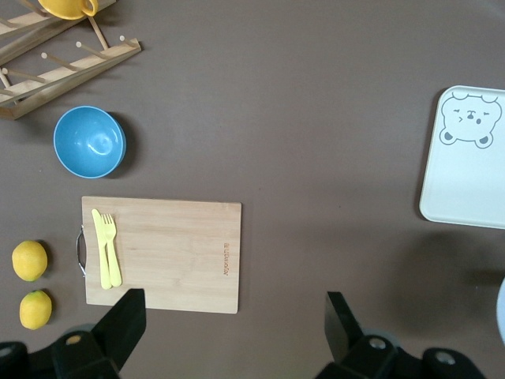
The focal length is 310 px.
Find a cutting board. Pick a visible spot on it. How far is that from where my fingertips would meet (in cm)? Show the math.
Where the fingertips would meet: at (235, 308), depth ≈ 16.4 cm
Cutting board: at (173, 253), depth ≈ 63.8 cm
Ahead = object depth - fingertip depth = 63.8 - 16.4 = 47.4 cm
Right of the fingertips ≈ -15.9 cm
Down from the fingertips ≈ 6.3 cm
Distance = √(ahead² + right² + down²) = √(47.4² + (-15.9)² + 6.3²) = 50.4 cm
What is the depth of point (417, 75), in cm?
58.6
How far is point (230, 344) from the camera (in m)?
0.675
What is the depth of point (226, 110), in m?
0.606
